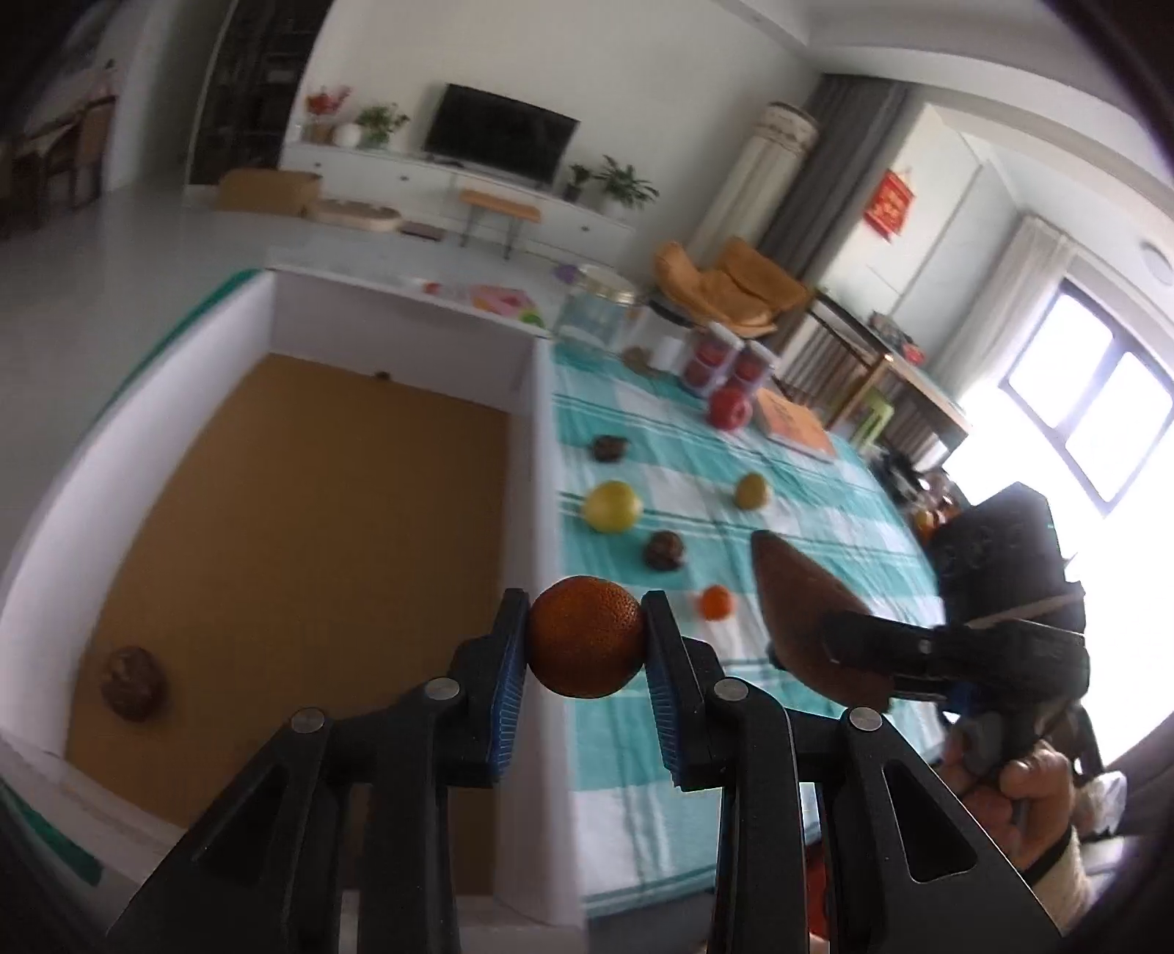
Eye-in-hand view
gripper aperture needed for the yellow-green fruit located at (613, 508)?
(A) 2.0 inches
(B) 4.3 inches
A

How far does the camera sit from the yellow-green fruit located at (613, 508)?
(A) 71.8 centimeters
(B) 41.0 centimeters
B

